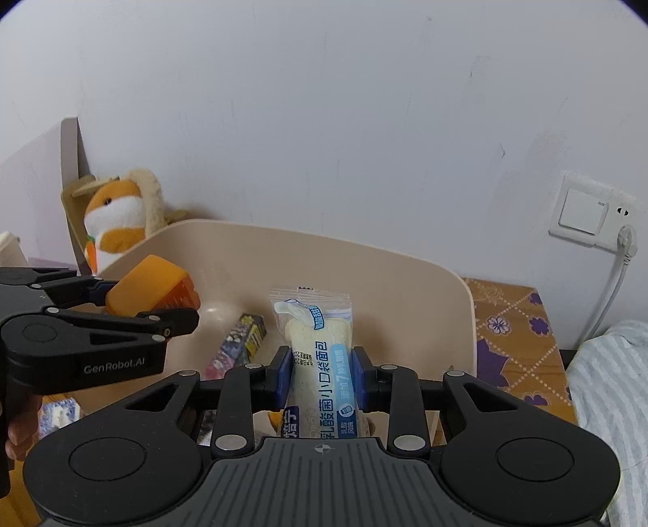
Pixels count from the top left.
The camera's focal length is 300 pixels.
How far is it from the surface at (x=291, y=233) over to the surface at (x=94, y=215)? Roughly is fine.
26 cm
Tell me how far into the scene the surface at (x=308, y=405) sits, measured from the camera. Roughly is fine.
11 cm
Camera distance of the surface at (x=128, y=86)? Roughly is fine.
32 cm
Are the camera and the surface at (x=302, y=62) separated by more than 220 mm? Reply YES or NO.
YES
